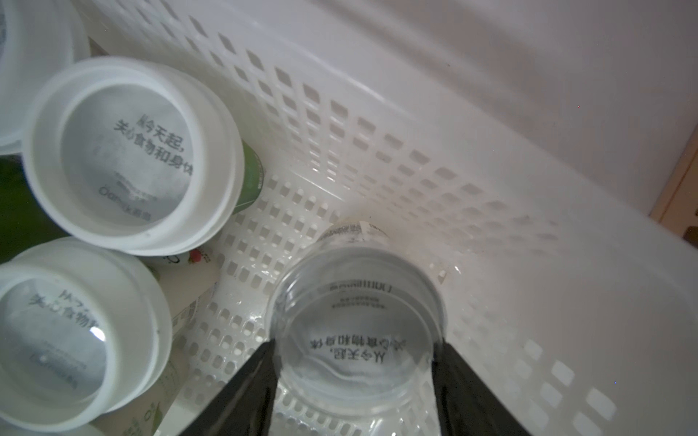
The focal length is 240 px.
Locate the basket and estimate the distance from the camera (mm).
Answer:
(397, 151), 93 mm

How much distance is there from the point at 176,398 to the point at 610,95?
0.373 meters

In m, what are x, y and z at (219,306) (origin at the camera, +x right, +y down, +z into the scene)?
(-0.094, 0.060, 0.175)

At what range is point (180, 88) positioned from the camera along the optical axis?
3.49 inches

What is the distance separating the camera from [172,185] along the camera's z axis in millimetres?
94

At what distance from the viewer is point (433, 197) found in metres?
0.110

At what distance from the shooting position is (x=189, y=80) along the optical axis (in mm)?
94

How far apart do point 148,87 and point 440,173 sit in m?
0.112

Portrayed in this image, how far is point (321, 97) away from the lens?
0.085 meters

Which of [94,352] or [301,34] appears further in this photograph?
[94,352]

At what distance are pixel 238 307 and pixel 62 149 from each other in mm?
123

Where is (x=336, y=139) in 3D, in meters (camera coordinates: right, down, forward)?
(-0.006, -0.031, 0.105)

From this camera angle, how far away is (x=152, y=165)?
9.4 centimetres

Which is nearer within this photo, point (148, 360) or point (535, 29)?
point (148, 360)

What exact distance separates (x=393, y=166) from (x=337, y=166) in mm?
39

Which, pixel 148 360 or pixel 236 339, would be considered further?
pixel 236 339

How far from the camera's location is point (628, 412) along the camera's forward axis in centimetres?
8.2

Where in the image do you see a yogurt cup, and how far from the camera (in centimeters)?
[354,302], 8.2 centimeters

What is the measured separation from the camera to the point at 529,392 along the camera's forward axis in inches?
4.29
